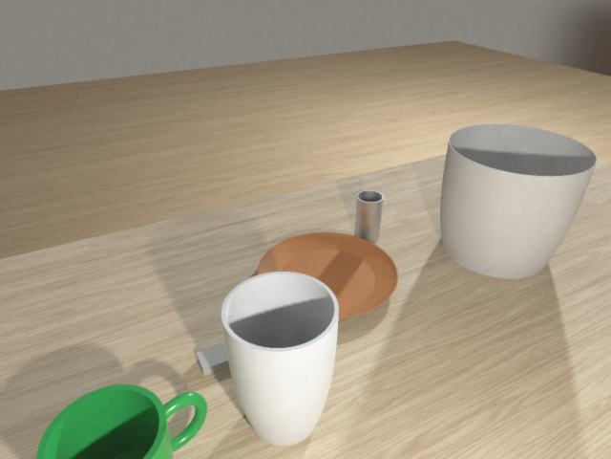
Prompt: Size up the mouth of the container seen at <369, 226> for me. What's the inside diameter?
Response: 34 mm.

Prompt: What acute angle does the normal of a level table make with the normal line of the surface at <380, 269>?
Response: 20°.

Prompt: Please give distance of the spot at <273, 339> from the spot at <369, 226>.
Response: 267 mm.

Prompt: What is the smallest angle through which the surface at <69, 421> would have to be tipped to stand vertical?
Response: 3°.

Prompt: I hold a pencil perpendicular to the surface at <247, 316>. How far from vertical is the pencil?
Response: 88°.

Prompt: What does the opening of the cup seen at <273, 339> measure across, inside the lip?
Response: 82 mm.

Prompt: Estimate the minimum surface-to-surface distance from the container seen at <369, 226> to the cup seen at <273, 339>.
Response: 251 mm.

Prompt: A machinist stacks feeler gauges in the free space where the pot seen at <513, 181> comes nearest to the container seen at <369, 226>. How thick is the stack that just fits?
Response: 76 mm.

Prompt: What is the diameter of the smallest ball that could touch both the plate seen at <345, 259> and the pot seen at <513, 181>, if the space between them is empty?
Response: 82 mm.

